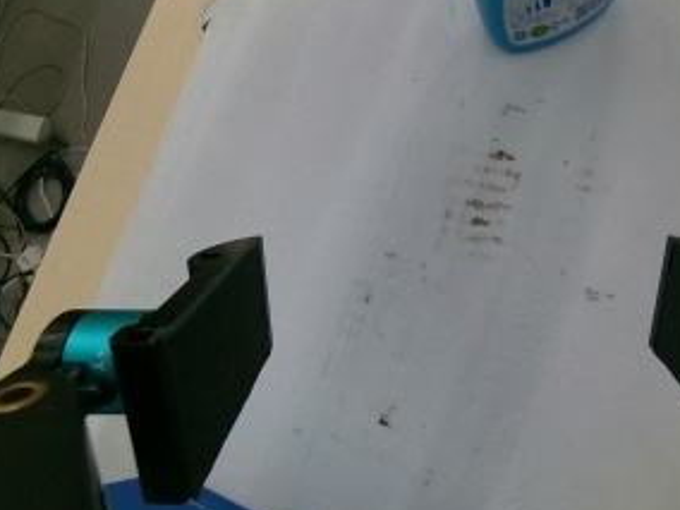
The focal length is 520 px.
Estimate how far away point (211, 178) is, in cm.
38.7
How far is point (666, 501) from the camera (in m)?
0.27
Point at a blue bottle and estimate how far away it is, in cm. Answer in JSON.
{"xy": [537, 3], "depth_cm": 30.3}
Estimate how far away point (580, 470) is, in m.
0.28
